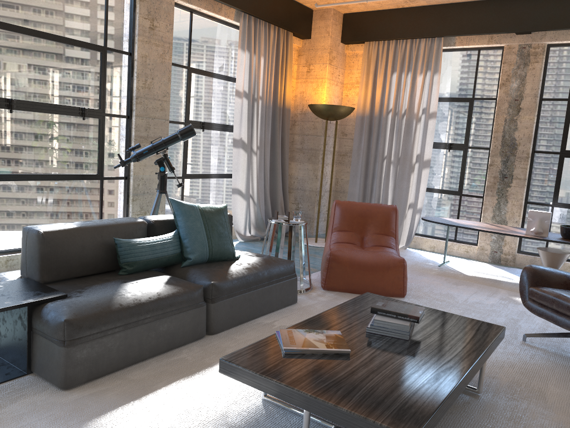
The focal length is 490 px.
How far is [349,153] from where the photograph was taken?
739cm

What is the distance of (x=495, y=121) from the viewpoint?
6.17m

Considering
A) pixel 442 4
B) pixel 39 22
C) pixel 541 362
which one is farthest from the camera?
pixel 442 4

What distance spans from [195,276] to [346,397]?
1.65 m

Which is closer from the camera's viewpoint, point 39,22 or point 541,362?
point 541,362

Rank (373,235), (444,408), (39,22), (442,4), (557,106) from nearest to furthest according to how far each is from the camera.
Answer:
(444,408) → (39,22) → (373,235) → (557,106) → (442,4)

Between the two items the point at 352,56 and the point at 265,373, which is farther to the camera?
the point at 352,56

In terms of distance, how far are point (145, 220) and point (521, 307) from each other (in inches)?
130

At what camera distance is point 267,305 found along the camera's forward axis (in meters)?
3.69

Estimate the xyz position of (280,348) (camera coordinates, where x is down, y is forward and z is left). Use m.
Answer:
(0.64, 2.35, 0.02)

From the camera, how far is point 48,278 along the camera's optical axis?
9.43ft

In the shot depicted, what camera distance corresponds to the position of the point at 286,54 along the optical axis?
6.76 m

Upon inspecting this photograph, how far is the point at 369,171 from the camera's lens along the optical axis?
6943 mm

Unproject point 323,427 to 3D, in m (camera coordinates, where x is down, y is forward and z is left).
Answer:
(0.97, 2.26, -0.18)

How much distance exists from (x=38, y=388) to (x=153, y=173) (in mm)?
3200

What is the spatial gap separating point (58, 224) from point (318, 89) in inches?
189

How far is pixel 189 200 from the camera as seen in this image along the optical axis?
5927 mm

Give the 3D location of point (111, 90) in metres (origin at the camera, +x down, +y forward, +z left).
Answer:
(-1.22, 4.85, 1.71)

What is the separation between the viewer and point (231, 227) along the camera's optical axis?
410 cm

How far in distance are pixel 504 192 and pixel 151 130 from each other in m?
4.30

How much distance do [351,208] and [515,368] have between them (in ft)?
7.53

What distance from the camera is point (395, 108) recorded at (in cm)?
671

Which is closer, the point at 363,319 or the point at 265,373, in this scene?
the point at 265,373
